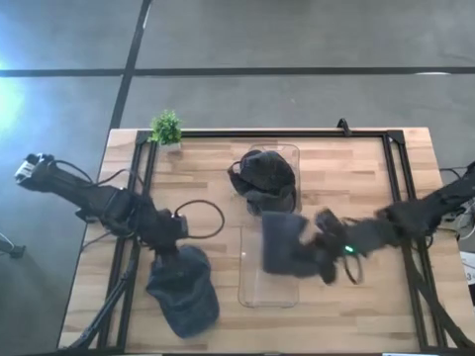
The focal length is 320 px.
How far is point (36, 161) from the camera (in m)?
0.73
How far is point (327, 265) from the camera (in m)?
0.60
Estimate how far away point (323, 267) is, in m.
0.61
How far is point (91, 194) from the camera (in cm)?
66.3
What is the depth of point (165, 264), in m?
0.73
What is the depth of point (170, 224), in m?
0.68
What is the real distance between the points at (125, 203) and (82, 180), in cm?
10.9
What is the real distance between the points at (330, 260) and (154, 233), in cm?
36.4
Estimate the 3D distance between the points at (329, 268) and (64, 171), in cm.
58.9
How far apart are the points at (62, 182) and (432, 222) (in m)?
0.92
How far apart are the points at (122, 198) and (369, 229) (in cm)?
49.8
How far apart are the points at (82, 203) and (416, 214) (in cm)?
80.4
